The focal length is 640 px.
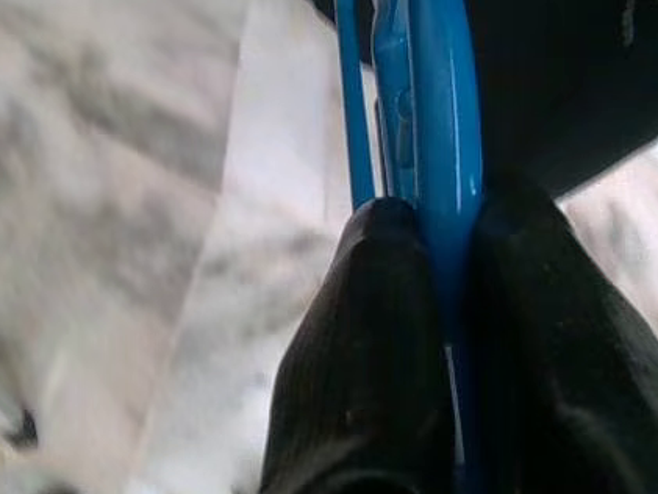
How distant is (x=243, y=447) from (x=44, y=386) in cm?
22.1

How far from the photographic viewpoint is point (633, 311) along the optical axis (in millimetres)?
63

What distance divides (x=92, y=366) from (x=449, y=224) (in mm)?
683

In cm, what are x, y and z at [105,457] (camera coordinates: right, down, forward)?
(-23.2, 21.8, 67.8)

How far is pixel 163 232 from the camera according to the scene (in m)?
0.718

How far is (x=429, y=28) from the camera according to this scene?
0.262ft

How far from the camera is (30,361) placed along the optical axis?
2.271 ft

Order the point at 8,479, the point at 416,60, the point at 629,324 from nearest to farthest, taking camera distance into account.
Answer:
the point at 629,324, the point at 416,60, the point at 8,479

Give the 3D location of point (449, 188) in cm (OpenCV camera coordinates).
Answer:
(1.5, -0.7, 7.8)

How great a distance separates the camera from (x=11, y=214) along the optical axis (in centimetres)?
72.2

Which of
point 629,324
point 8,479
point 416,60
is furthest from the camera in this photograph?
point 8,479

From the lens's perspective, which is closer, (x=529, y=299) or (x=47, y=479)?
(x=529, y=299)

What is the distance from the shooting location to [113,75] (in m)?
0.763

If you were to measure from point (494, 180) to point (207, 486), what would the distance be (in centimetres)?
66.2

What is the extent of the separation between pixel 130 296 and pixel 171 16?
35.2 centimetres

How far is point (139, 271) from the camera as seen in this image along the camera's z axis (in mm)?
710

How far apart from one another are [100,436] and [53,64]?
1.449ft

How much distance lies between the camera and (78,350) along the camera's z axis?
0.695 m

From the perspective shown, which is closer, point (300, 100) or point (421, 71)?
point (421, 71)

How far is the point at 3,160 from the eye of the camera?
73.8 centimetres

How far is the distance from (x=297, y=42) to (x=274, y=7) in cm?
6.0

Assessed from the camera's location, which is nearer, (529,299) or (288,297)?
(529,299)

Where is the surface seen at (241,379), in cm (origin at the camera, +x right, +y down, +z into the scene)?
(-9.3, 14.1, 69.1)
